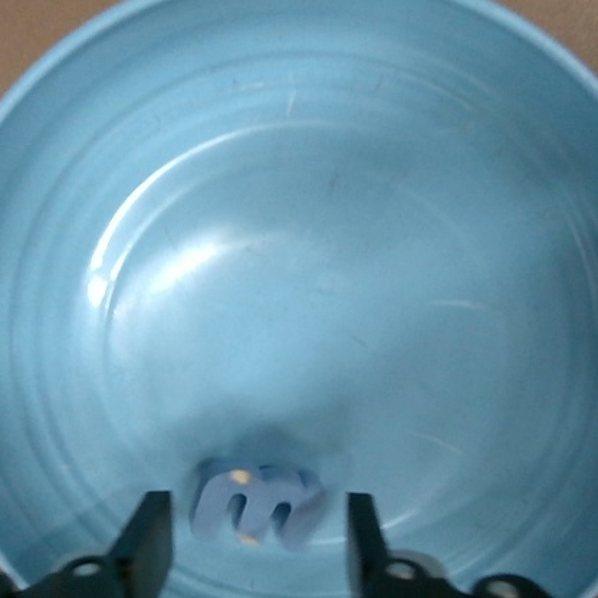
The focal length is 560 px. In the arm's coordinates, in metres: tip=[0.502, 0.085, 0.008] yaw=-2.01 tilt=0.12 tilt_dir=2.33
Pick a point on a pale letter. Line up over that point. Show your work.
Pale letter: at (253, 502)
Where the gripper would land: (259, 531)
Error right in the picture ≈ -0.001 m
Error up in the picture ≈ 0.011 m
Picture right, in the arm's axes = (cos(yaw), sin(yaw)) = (cos(-2.01), sin(-2.01)) = (-0.425, -0.905)
Picture up, in the arm's axes = (-sin(yaw), cos(yaw)) = (0.905, -0.425)
Move = error right × picture right + error up × picture up = -0.001 × (-0.425, -0.905) + 0.011 × (0.905, -0.425) = (0.010, -0.004) m
Target = tip + move = (0.502, 0.085) + (0.010, -0.004) = (0.512, 0.081) m
Length of the move = √(0.010² + (-0.004)²) = 0.011 m
Lined up already (within 0.02 m)? 0.011 < 0.02, so yes
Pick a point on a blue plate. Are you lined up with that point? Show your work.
Blue plate: at (475, 266)
Where the gripper would land: (259, 531)
Error right in the picture ≈ 0.062 m
Error up in the picture ≈ 0.080 m
Picture right, in the arm's axes = (cos(yaw), sin(yaw)) = (cos(-2.01), sin(-2.01)) = (-0.425, -0.905)
Picture up, in the arm's axes = (-sin(yaw), cos(yaw)) = (0.905, -0.425)
Move = error right × picture right + error up × picture up = 0.062 × (-0.425, -0.905) + 0.080 × (0.905, -0.425) = (0.046, -0.090) m
Target = tip + move = (0.502, 0.085) + (0.046, -0.090) = (0.548, -0.005) m
Length of the move = √(0.046² + (-0.090)²) = 0.101 m
Lined up (within 0.02 m)? 0.101 ≥ 0.02, so no
